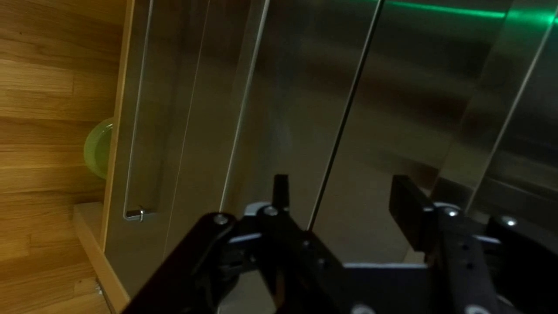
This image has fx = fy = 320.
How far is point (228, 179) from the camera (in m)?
0.31
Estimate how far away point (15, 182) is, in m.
0.69
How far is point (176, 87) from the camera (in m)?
0.43
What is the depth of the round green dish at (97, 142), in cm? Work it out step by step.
Actual size: about 12.6 cm
Edges: (93, 173), (99, 123)
Apparent size = sqrt((99 - 93)^2 + (173 - 123)^2) = 50 px
Distance from the camera = focal length * actual size / apparent size = 320 * 12.6 / 50 = 80.6 cm
